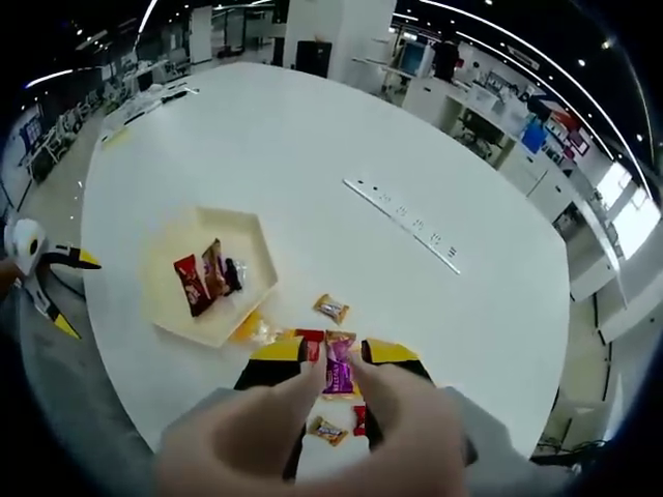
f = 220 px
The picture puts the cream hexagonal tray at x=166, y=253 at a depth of 0.28 metres.
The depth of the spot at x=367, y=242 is 0.36 metres.
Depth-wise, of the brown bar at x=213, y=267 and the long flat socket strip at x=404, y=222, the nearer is the brown bar.
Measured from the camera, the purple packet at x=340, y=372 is 0.24 metres away.
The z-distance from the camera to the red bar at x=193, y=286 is 0.25 metres.
